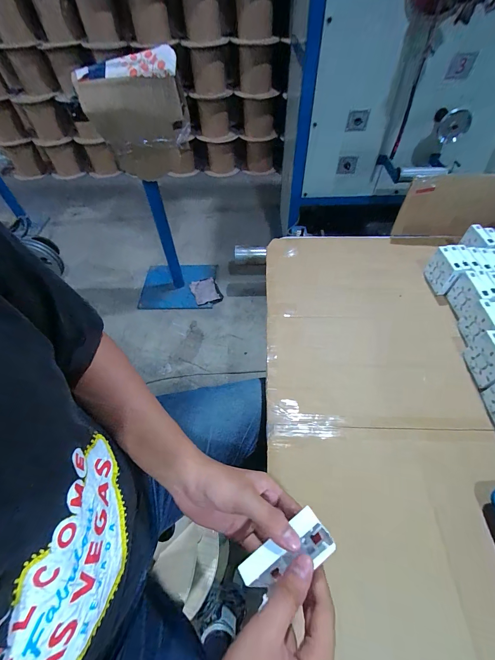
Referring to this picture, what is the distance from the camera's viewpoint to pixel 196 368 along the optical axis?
4.741 feet

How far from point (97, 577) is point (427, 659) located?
0.48 meters

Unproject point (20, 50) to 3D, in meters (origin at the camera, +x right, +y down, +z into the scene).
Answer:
(-1.454, -1.795, 1.846)

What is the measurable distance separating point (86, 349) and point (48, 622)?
258 mm

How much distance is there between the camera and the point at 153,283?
72.17 inches

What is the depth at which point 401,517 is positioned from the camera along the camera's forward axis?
0.50 metres

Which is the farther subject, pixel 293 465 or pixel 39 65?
pixel 39 65

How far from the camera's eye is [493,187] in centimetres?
77.4

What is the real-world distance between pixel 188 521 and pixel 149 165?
1182 mm

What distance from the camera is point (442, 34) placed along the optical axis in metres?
1.07

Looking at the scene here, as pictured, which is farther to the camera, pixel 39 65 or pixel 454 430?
pixel 39 65

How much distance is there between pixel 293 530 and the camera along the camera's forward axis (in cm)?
26.7

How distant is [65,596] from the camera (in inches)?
9.18

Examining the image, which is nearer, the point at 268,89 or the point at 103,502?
the point at 103,502

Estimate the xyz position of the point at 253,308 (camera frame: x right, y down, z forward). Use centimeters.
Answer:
(3.3, -12.1, 160.4)

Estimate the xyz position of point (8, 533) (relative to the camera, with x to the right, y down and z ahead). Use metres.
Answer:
(-0.160, 0.136, 0.192)

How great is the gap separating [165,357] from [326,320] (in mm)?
1001

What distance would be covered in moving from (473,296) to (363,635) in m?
0.67

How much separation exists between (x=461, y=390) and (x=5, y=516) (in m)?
0.73

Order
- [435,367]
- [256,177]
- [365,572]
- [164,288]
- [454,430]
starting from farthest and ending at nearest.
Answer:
[256,177]
[164,288]
[435,367]
[454,430]
[365,572]

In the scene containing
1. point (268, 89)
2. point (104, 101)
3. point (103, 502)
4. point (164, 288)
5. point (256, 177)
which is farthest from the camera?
point (256, 177)

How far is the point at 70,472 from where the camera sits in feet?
0.82

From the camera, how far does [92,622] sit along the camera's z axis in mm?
258
